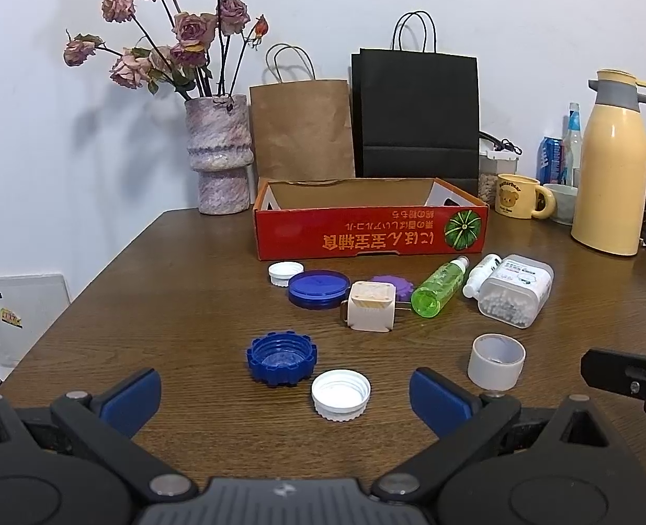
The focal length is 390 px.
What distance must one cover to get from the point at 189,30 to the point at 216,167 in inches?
10.69

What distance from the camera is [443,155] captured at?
75.9cm

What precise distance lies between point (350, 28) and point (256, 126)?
311 mm

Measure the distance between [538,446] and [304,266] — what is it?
44.6 centimetres

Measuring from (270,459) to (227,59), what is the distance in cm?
80.1

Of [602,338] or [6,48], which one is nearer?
[602,338]

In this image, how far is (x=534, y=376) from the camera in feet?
0.923

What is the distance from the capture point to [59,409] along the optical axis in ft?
0.240

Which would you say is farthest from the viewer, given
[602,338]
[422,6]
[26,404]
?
[422,6]

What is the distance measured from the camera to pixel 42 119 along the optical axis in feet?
2.427

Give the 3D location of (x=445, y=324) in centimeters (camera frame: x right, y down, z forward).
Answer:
(12.0, 5.9, 36.5)

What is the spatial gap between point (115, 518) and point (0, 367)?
1.466m

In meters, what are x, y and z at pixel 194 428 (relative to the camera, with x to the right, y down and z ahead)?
(-0.087, 0.114, 0.240)

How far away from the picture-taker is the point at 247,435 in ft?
0.778

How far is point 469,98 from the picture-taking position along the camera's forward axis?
2.359ft

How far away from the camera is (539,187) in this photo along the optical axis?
27.65 inches

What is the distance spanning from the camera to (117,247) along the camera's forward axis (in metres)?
0.885

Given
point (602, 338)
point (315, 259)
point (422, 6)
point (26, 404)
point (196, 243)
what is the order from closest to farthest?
point (26, 404) → point (602, 338) → point (315, 259) → point (196, 243) → point (422, 6)

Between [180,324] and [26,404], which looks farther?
[180,324]

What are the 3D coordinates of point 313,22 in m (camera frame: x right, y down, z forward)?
(-0.010, -0.527, 0.742)

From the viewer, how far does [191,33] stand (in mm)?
545

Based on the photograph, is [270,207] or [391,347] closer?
[391,347]

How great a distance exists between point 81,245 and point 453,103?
94.5cm
